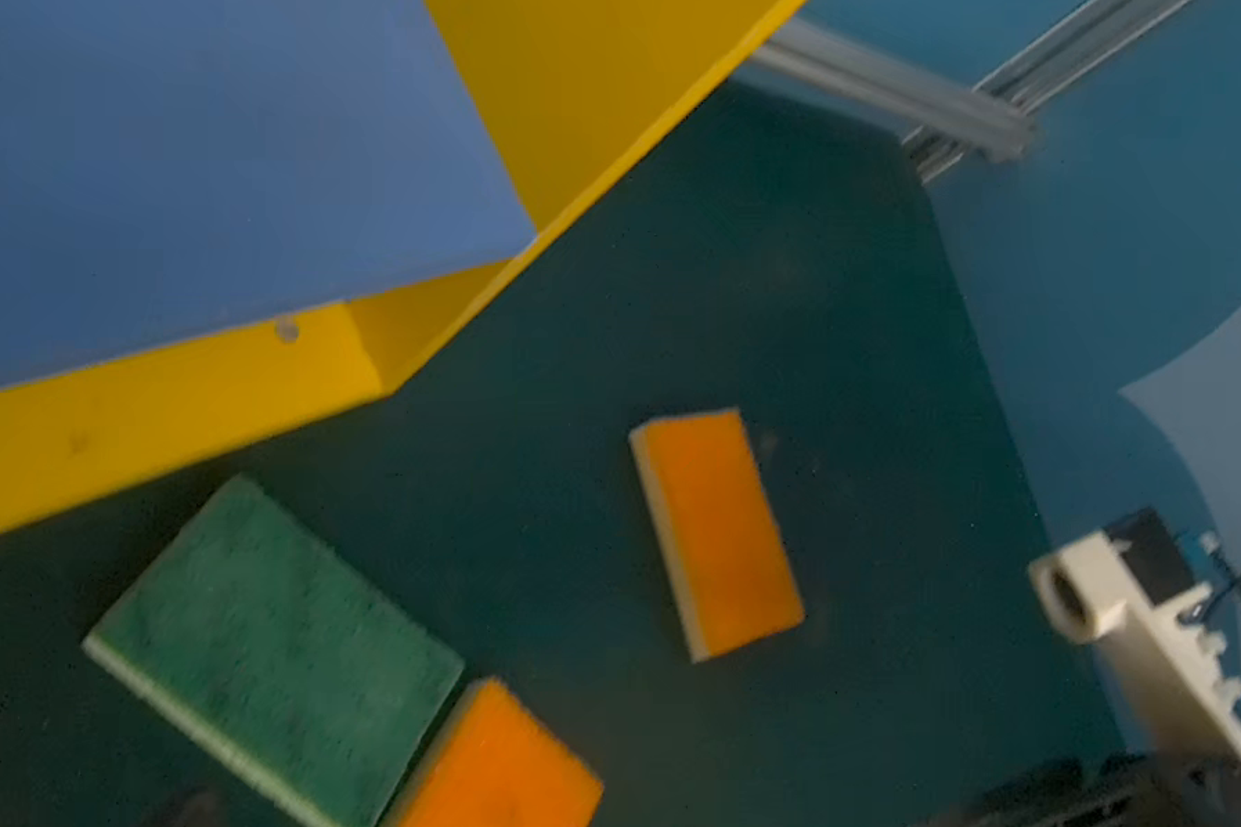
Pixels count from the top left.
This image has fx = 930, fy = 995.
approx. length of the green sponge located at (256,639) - 4.5 inches.
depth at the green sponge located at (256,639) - 13.1 inches.
